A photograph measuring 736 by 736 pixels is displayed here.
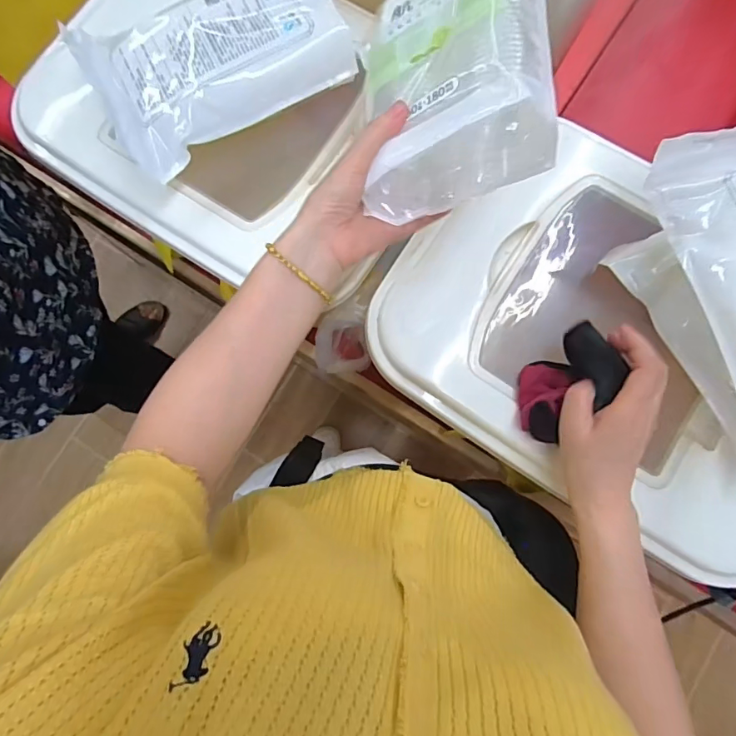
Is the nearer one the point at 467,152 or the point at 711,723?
the point at 467,152

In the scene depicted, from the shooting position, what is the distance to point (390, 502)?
1.345 ft

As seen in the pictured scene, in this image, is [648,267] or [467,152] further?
[648,267]

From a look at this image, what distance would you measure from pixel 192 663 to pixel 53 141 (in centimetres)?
54.5

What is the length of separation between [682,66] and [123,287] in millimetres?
1447

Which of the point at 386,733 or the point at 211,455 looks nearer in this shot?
the point at 386,733

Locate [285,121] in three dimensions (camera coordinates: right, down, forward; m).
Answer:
(-0.093, -0.279, 0.540)

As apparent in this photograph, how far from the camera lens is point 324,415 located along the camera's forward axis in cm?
145.2

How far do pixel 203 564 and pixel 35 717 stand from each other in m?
0.138

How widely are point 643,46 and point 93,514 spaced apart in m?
0.811

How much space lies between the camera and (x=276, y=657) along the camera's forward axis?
0.213m

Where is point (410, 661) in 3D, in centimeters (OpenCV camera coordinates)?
(2.0, 14.3, 24.4)

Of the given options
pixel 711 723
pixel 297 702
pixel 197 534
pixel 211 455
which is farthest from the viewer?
pixel 711 723

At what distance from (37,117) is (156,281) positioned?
3.458ft

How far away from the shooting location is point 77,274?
0.638 meters

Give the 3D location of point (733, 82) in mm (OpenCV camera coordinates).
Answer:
(453, -357, 617)

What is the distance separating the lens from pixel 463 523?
0.416 metres

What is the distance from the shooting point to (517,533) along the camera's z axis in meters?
0.508

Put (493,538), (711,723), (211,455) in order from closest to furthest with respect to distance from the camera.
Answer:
(211,455), (493,538), (711,723)

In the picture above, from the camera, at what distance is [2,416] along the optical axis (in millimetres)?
598

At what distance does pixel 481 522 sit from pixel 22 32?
84.1cm

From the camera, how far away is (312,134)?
0.555 m

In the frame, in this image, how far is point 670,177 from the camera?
39.1cm
